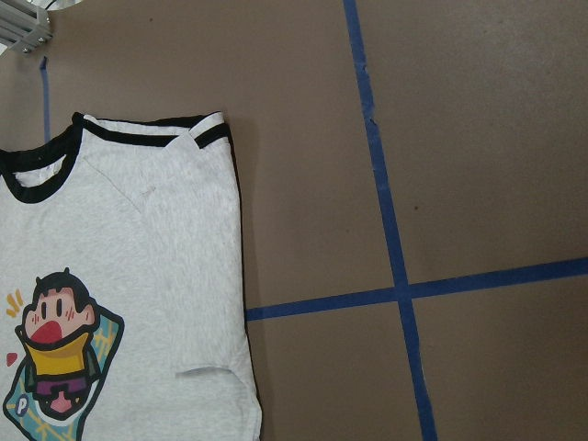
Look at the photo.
Comparing the point at x=573, y=236 with the point at x=203, y=16, the object at greater depth is the point at x=203, y=16.
Along the camera's viewing axis, the point at x=235, y=129 is 390mm out.
Of the point at x=107, y=278 and the point at x=300, y=302, the one nearer the lens is the point at x=300, y=302.
Judging by eye, the point at x=420, y=39 is 317mm from the camera.
Straight-line distance, the point at x=235, y=129 to the point at x=420, y=39: 173mm.
Along the camera's viewing axis, the point at x=367, y=132 is 329mm out.
As the crow flies, the point at x=573, y=236 to the point at x=107, y=278 is 415mm.
